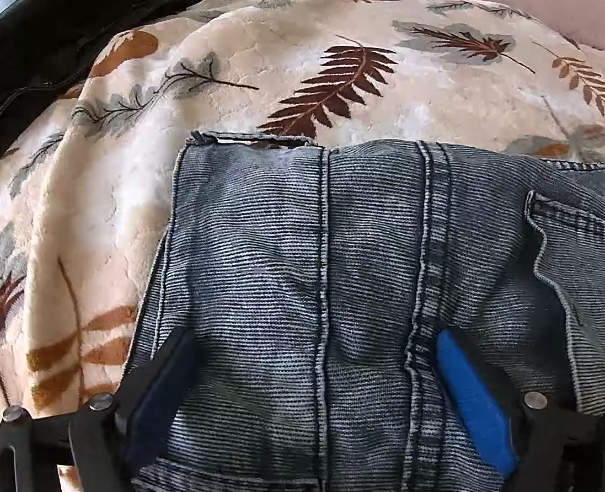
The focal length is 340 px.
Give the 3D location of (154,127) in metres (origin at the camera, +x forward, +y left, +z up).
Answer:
(0.188, 0.093, 0.073)

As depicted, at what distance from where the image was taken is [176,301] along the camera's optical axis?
120mm

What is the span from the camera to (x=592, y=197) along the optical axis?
11.9 centimetres

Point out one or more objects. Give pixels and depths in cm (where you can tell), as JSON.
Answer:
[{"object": "leaf-print blanket", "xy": [258, 43], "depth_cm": 24.0}, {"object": "black garment", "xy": [10, 71]}]

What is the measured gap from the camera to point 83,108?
0.219 m

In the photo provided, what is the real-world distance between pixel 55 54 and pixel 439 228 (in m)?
0.409

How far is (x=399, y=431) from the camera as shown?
8.8 centimetres

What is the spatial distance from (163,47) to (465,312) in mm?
347

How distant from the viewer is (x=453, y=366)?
0.295ft

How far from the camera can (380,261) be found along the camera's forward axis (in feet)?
0.354

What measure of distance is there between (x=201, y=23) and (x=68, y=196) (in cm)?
27.2

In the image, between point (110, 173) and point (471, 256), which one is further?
point (110, 173)

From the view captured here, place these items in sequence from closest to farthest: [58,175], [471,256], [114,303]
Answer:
[471,256] → [114,303] → [58,175]

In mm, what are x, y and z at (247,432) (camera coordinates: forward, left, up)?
(92, 17, -57)

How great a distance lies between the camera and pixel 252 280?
0.112 m

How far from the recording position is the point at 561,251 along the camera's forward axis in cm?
11.2

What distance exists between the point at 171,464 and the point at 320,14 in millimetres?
390

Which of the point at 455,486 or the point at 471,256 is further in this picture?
the point at 471,256
